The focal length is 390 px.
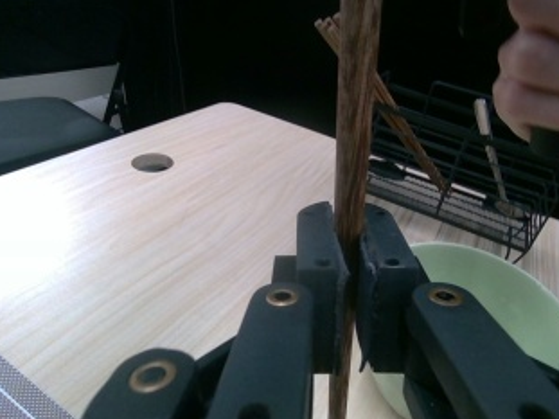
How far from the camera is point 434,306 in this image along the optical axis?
2.64 inches

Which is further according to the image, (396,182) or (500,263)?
(396,182)

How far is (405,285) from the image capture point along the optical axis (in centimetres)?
7.6

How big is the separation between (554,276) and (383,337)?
432mm

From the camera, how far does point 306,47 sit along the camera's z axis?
1.154 metres

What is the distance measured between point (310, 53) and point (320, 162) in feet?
2.374

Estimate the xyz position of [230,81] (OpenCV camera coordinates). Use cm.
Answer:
(-17.3, -46.1, 142.0)

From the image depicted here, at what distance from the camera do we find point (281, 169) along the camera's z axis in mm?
521

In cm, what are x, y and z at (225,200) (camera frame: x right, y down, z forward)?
(-6.0, -1.0, 44.7)

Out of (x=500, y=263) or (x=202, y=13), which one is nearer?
(x=500, y=263)

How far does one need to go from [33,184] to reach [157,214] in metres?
0.141

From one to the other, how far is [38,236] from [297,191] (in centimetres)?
27.0

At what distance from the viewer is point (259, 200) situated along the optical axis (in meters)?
0.455

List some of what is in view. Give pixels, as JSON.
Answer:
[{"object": "chopstick", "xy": [356, 103]}]

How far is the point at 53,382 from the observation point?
254 mm

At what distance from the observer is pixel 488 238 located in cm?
43.6

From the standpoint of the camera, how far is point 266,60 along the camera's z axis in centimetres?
127.2

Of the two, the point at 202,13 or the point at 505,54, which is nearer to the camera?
the point at 505,54
